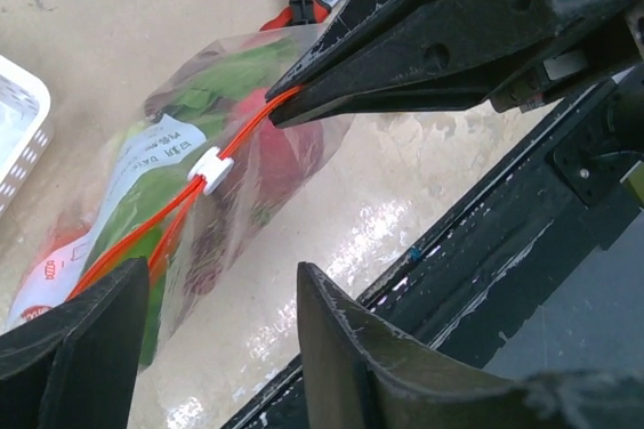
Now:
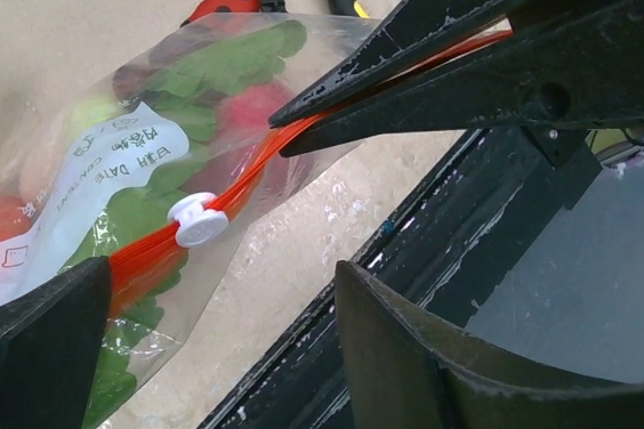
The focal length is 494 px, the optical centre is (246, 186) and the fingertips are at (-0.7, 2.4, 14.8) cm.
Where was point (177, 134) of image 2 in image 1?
[195, 132]
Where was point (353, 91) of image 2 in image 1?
[320, 66]
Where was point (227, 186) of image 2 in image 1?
[230, 142]
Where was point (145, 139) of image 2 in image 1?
[170, 139]
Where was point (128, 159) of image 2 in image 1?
[157, 152]
